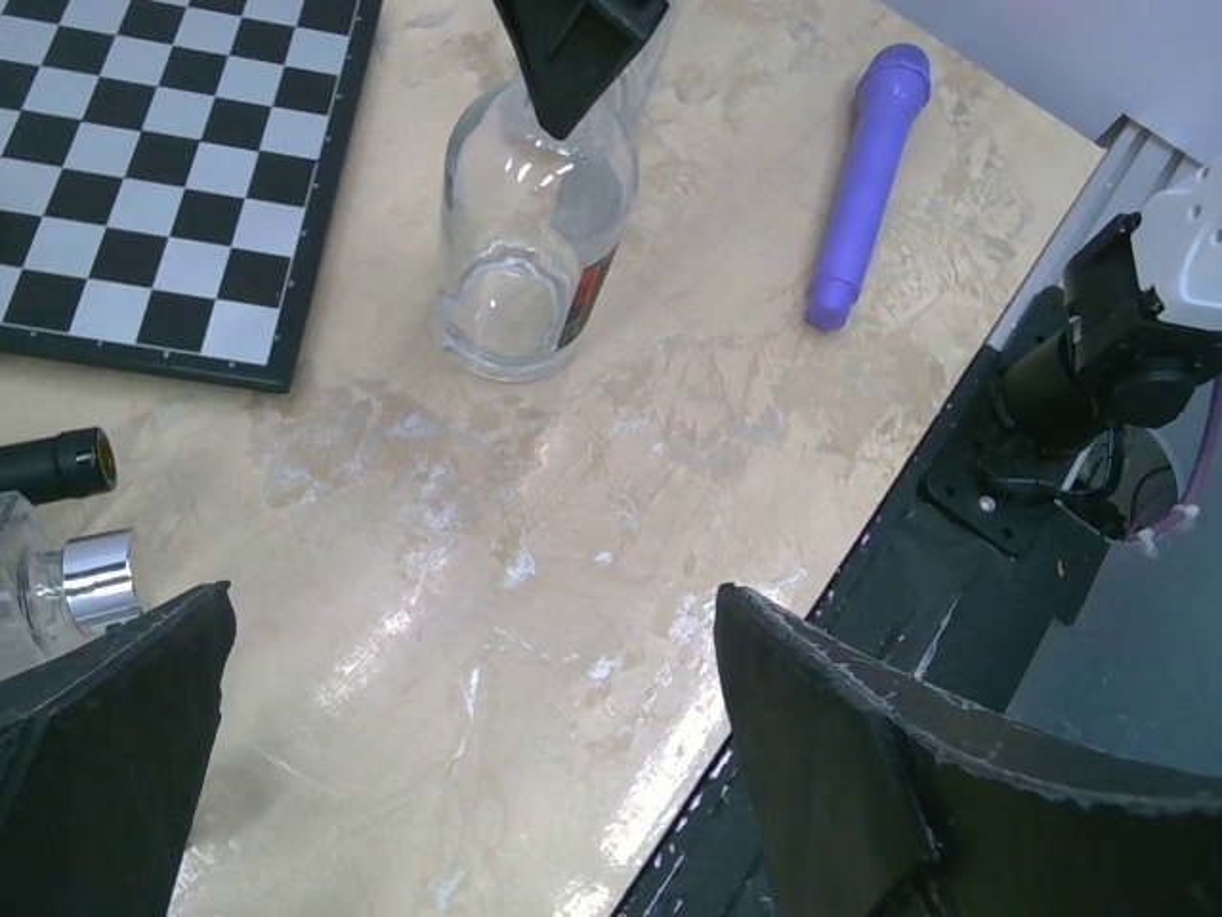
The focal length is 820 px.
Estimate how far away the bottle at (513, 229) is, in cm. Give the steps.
Real size ≈ 8.3 cm
Endpoints: (442, 214), (613, 252)
Apparent size = √((613 − 442)² + (252 − 214)²) = 175 px
Depth = focal length × real size / apparent size = 820 × 8.3 / 175 = 38.9 cm
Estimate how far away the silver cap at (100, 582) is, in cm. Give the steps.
Real size ≈ 2.1 cm
Endpoints: (63, 588), (131, 578)
Apparent size = √((131 − 63)² + (588 − 578)²) = 69 px
Depth = focal length × real size / apparent size = 820 × 2.1 / 69 = 25.0 cm
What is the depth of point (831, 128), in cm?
59.8
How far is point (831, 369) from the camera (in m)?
0.52
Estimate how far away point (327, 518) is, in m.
0.44
